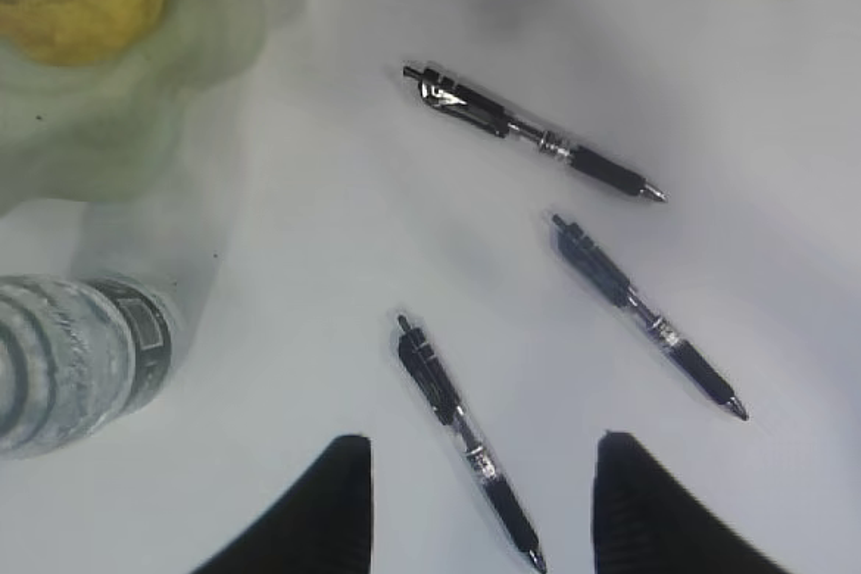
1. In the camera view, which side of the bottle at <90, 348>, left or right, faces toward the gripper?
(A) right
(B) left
(A) right
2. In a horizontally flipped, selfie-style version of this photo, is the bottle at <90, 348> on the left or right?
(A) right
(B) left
(A) right
